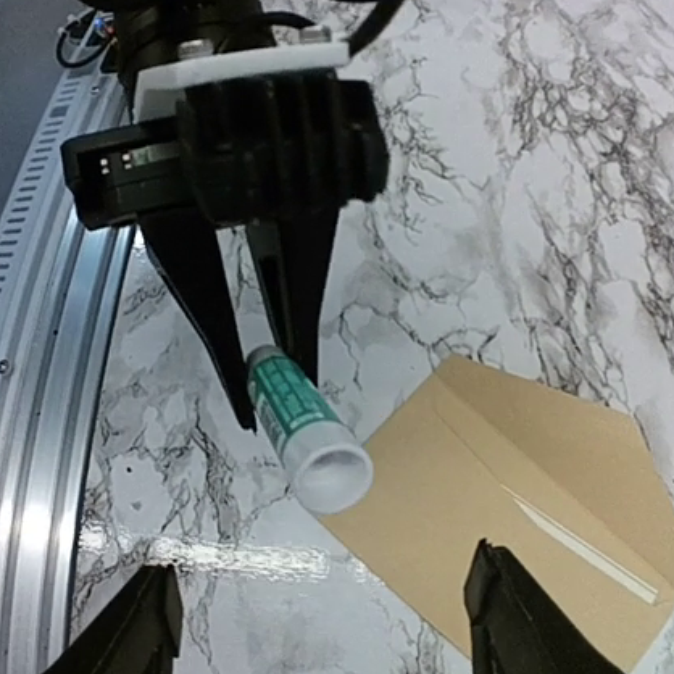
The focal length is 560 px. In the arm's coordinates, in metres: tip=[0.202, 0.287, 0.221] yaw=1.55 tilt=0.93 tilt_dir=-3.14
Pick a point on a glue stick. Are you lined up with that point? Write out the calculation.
Glue stick: at (329, 468)
Where the gripper would land if it went straight down: (320, 583)
Gap right in the picture ≈ 0.004 m
Gap up in the picture ≈ 0.029 m
Picture right, in the arm's axes = (cos(yaw), sin(yaw)) = (cos(1.55), sin(1.55)) = (0.021, 1.000)
Picture up, in the arm's axes = (-sin(yaw), cos(yaw)) = (-1.000, 0.021)
Move = gap right × picture right + gap up × picture up = 0.004 × (0.021, 1.000) + 0.029 × (-1.000, 0.021) = (-0.029, 0.005) m
New position = tip + move = (0.202, 0.287) + (-0.029, 0.005) = (0.173, 0.292) m
Length of the move = √((-0.029)² + 0.005²) = 0.029 m
Lined up (within 0.02 m)? 0.029 ≥ 0.02, so no
